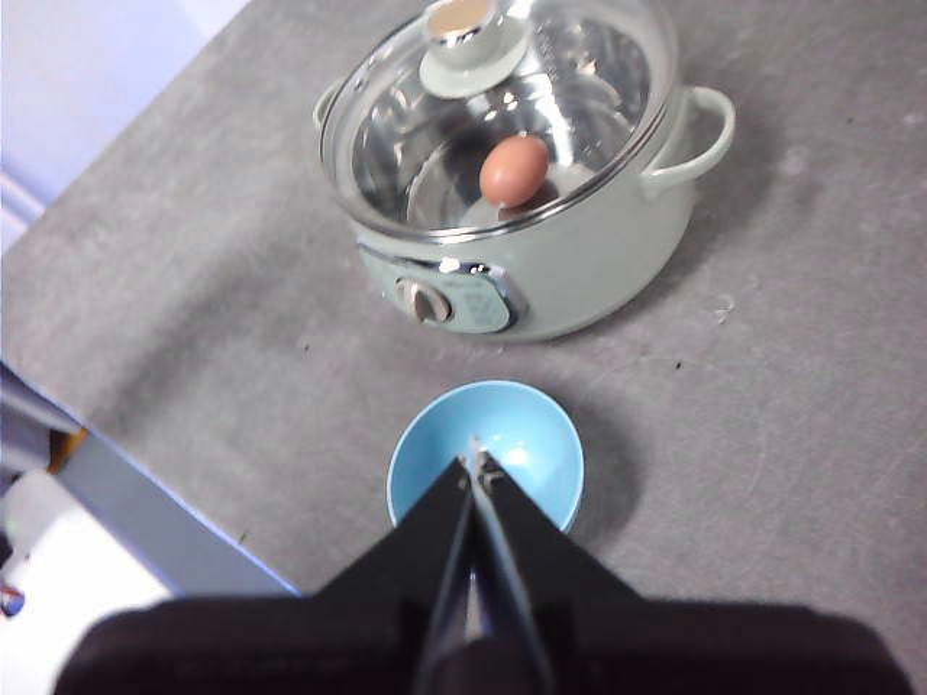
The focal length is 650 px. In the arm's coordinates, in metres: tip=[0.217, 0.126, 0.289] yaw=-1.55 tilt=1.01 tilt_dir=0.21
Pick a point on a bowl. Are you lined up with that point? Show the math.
Bowl: at (501, 435)
Where the gripper would land, going straight down: (612, 683)
Error right in the image ~ -0.054 m
Error up in the image ~ 0.144 m
Image right, in the arm's axes = (cos(yaw), sin(yaw)) = (cos(-1.55), sin(-1.55)) = (0.021, -1.000)
Image up, in the arm's axes = (-sin(yaw), cos(yaw)) = (1.000, 0.021)
Move = error right * image right + error up * image up = -0.054 * (0.021, -1.000) + 0.144 * (1.000, 0.021) = (0.143, 0.057) m
New position = tip + move = (0.217, 0.126) + (0.143, 0.057) = (0.360, 0.183) m
Length of the move = sqrt(0.143**2 + 0.057**2) = 0.154 m
Lined up (within 0.02 m)? 0.154 >= 0.02, so no
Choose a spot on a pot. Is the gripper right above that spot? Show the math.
Pot: at (580, 254)
Where the gripper would land, going straight down: (612, 683)
Error right in the image ~ 0.015 m, after correcting for the viewing angle (in raw pixels, the point is left of the landing spot)
Error up in the image ~ 0.212 m
Image right, in the arm's axes = (cos(yaw), sin(yaw)) = (cos(-1.55), sin(-1.55)) = (0.021, -1.000)
Image up, in the arm's axes = (-sin(yaw), cos(yaw)) = (1.000, 0.021)
Move = error right * image right + error up * image up = 0.015 * (0.021, -1.000) + 0.212 * (1.000, 0.021) = (0.212, -0.011) m
New position = tip + move = (0.217, 0.126) + (0.212, -0.011) = (0.429, 0.115) m
Length of the move = sqrt(0.212**2 + (-0.011)**2) = 0.212 m
Lined up (within 0.02 m)? 0.212 >= 0.02, so no
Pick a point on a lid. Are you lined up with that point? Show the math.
Lid: at (607, 86)
Where the gripper would land, going straight down: (612, 683)
Error right in the image ~ 0.048 m
Error up in the image ~ 0.375 m
Image right, in the arm's axes = (cos(yaw), sin(yaw)) = (cos(-1.55), sin(-1.55)) = (0.021, -1.000)
Image up, in the arm's axes = (-sin(yaw), cos(yaw)) = (1.000, 0.021)
Move = error right * image right + error up * image up = 0.048 * (0.021, -1.000) + 0.375 * (1.000, 0.021) = (0.376, -0.040) m
New position = tip + move = (0.217, 0.126) + (0.376, -0.040) = (0.593, 0.086) m
Length of the move = sqrt(0.376**2 + (-0.040)**2) = 0.378 m
Lined up (within 0.02 m)? 0.378 >= 0.02, so no
